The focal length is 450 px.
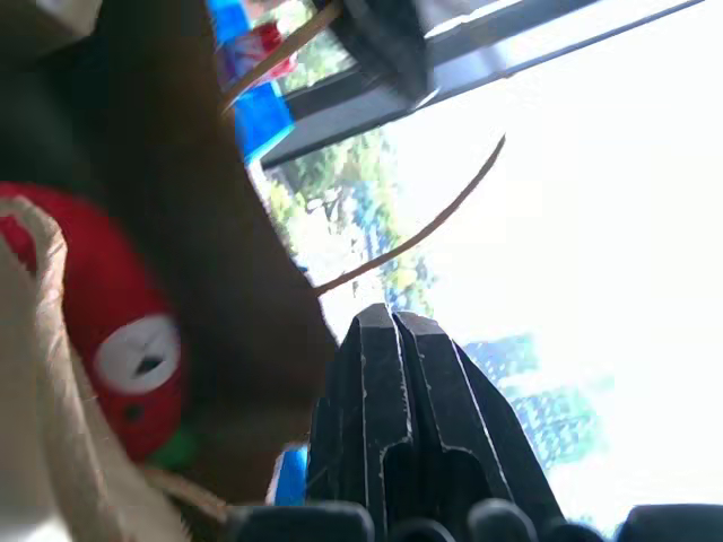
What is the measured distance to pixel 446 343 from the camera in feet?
0.252

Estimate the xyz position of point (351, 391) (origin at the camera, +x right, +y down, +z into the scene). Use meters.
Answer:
(-0.001, 0.019, 0.070)

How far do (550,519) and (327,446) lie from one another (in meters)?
0.030

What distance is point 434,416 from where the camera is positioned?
0.212 feet

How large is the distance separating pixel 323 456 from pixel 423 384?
19 mm

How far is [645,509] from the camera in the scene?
0.154ft

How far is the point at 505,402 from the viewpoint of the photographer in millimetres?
69

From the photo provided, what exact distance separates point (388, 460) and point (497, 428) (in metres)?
0.017

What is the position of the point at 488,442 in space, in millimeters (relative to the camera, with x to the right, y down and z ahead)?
(18, 24, 61)

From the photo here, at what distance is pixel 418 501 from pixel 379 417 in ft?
0.043

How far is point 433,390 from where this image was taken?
69 millimetres

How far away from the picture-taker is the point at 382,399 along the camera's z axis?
2.61 inches

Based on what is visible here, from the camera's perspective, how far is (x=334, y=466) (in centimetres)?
6.1

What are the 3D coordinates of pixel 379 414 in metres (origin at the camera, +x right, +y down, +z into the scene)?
(0.003, 0.021, 0.064)

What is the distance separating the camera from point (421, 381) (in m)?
0.071

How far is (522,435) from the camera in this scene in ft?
0.208
